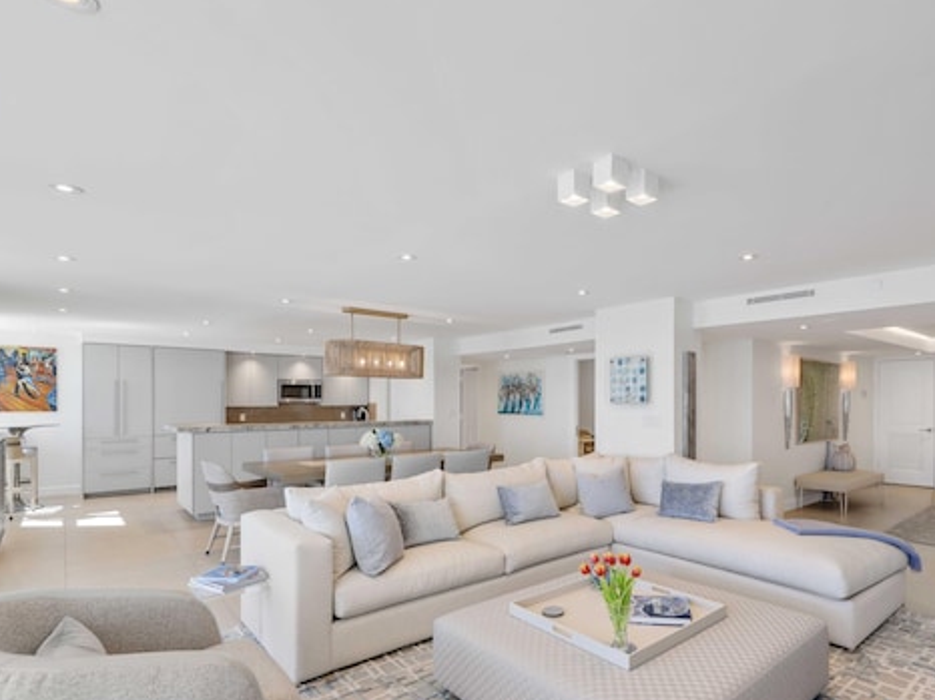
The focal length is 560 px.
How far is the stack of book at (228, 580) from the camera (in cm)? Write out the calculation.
Edges: (191, 589), (263, 568)
Actual size ≈ 35.8 cm
Apparent size = √((263 - 191)² + (589 - 568)²) = 75 px
Depth = focal length · actual size / apparent size = 560 · 35.8 / 75 = 267.3 cm
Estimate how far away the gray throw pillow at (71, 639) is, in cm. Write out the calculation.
Edges: (34, 653), (108, 653)
Actual size ≈ 21.7 cm
Apparent size = 108 - 34 = 74 px
Depth = focal length · actual size / apparent size = 560 · 21.7 / 74 = 164.2 cm
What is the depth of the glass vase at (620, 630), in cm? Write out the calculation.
Edges: (622, 603), (623, 651)
Actual size ≈ 19.8 cm
Apparent size = √((623 - 622)² + (651 - 603)²) = 48 px
Depth = focal length · actual size / apparent size = 560 · 19.8 / 48 = 231.0 cm
